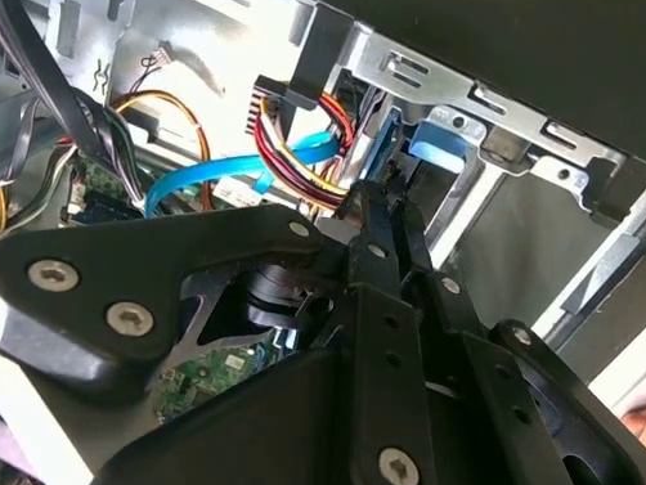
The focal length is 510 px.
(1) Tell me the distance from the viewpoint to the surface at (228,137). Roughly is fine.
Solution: 13 in
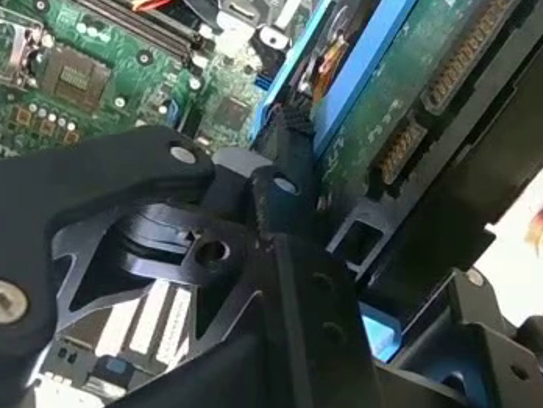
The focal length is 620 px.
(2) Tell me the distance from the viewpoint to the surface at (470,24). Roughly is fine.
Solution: 4 in
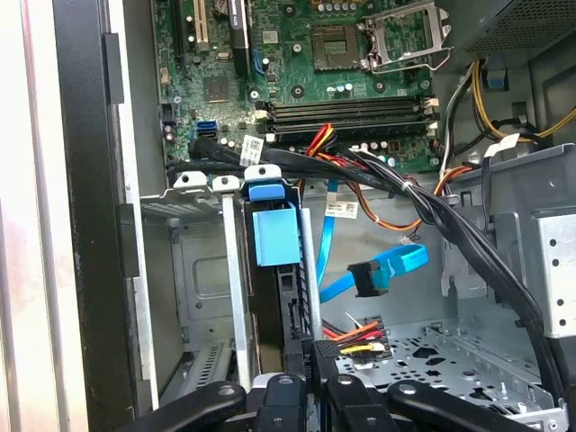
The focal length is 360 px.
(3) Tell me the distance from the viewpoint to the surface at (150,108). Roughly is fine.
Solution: 11 in
